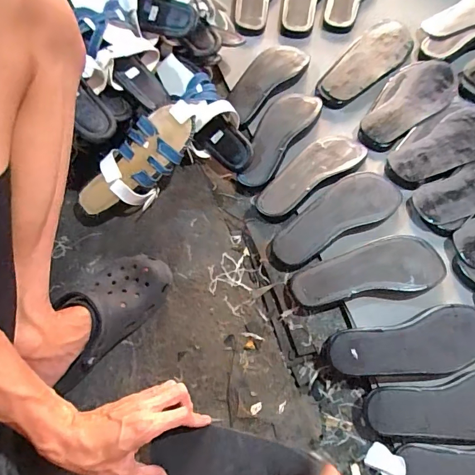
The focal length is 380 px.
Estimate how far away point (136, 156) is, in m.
0.602
